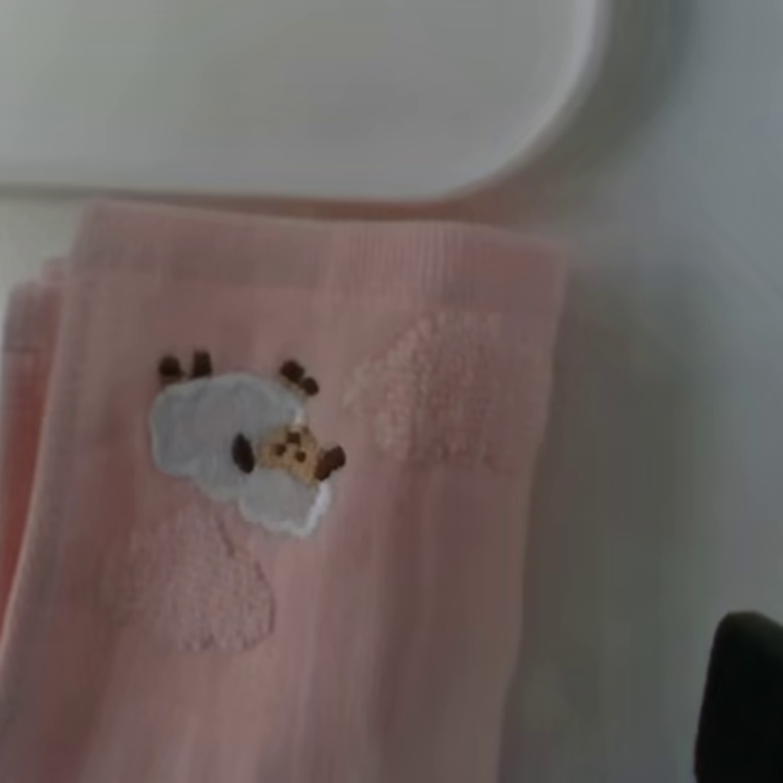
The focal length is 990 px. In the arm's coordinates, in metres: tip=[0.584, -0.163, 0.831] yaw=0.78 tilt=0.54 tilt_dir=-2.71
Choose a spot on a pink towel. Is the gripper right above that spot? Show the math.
Pink towel: at (267, 443)
Spot straight below the gripper: (524, 445)
Gap right in the image ≈ -0.035 m
Gap up in the image ≈ 0.008 m
Image right, in the arm's axes = (cos(yaw), sin(yaw)) = (cos(0.78), sin(0.78)) = (0.711, 0.703)
Image up, in the arm's axes = (-sin(yaw), cos(yaw)) = (-0.703, 0.711)
Move = gap right · image right + gap up · image up = -0.035 · (0.711, 0.703) + 0.008 · (-0.703, 0.711) = (-0.031, -0.019) m
Goal = tip + move = (0.584, -0.163) + (-0.031, -0.019) = (0.553, -0.182) m
Length of the move = √((-0.031)² + (-0.019)²) = 0.036 m
Lined up (within 0.02 m)? 0.036 ≥ 0.02, so no
